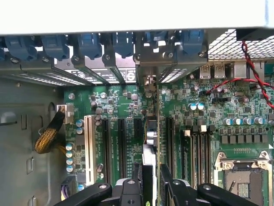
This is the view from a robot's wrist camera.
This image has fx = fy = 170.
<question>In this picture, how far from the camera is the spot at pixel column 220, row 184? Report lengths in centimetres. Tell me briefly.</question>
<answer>The spot at pixel column 220, row 184 sits about 22 centimetres away.</answer>
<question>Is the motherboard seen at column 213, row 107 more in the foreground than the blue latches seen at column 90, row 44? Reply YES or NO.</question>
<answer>NO</answer>
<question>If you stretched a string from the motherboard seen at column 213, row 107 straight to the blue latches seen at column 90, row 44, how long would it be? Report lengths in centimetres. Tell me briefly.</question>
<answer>Roughly 18 centimetres in a straight line.</answer>
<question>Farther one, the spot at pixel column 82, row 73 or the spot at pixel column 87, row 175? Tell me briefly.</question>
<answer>The spot at pixel column 87, row 175, I'd say.</answer>
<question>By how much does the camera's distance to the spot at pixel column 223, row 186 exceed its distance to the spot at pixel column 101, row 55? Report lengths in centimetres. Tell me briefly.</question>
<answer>Approximately 11 centimetres.</answer>
